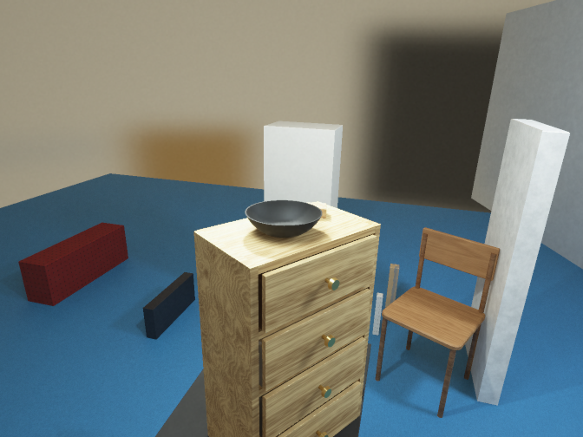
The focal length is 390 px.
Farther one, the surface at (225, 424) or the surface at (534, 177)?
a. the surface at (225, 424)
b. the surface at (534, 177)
b.
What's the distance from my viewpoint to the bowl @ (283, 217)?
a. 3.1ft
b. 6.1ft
a.
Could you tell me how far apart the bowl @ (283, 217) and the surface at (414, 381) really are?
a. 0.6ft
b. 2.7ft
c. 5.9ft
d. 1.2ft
c.
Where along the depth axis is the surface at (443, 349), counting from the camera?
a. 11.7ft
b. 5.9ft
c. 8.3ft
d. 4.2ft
c.
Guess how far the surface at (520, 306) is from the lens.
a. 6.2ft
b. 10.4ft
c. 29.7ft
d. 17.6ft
a.
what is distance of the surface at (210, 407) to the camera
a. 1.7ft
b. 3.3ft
b.
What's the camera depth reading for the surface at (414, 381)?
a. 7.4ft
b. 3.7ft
a.
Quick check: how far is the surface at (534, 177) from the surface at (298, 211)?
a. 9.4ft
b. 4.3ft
b.
